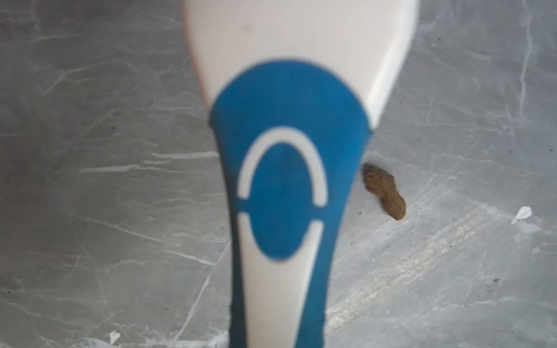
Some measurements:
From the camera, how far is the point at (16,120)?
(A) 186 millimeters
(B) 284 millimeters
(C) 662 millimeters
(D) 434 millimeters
A
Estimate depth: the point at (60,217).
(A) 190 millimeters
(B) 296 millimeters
A
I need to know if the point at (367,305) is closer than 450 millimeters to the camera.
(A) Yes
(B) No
A
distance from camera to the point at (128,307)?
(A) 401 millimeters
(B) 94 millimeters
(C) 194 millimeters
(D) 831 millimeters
C
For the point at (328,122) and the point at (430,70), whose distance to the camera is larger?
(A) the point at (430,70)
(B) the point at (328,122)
A
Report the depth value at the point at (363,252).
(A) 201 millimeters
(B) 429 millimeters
A
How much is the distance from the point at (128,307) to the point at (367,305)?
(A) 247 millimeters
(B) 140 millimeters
B
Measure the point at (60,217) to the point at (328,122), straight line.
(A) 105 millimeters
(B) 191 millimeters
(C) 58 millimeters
B
